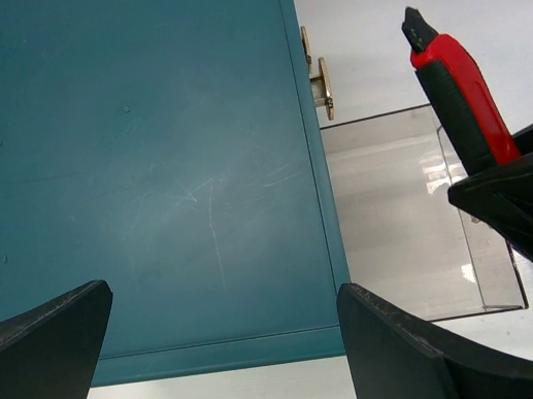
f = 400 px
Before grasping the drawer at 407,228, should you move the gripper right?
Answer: yes
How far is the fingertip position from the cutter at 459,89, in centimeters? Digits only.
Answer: 15.4
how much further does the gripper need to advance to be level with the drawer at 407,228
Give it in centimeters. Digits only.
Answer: 20.2
